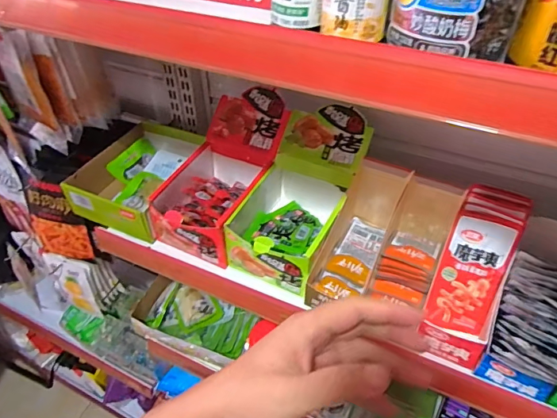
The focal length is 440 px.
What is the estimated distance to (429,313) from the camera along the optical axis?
0.560 metres

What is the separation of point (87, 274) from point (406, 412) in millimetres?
694

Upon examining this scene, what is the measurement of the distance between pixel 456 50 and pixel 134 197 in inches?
22.00

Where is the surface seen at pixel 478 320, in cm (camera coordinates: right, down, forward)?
(24.0, 13.5, 53.8)

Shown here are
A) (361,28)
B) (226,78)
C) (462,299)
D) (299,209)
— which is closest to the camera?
(361,28)

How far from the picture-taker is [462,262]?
0.526m

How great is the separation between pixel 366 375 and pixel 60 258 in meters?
0.860

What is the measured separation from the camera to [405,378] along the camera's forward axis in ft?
1.020

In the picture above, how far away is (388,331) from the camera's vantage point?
312 millimetres

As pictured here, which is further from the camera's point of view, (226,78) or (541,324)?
(226,78)

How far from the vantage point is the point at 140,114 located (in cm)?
87.2

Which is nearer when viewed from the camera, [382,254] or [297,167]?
[382,254]

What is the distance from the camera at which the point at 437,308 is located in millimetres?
559

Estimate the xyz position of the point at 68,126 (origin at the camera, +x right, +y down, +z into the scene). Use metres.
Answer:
(-0.318, -0.125, 0.660)

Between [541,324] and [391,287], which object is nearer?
[541,324]

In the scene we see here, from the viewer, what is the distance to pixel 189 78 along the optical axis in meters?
0.770

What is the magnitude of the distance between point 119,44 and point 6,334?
52.59 inches

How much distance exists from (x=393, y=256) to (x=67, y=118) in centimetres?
51.2

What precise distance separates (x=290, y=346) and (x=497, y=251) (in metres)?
0.340

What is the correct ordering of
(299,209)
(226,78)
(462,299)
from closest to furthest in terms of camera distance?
(462,299) < (299,209) < (226,78)

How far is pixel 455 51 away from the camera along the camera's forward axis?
11.55 inches

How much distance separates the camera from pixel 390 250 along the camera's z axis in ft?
1.863

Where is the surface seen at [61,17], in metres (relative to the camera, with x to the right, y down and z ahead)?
(-0.200, -0.176, 0.403)
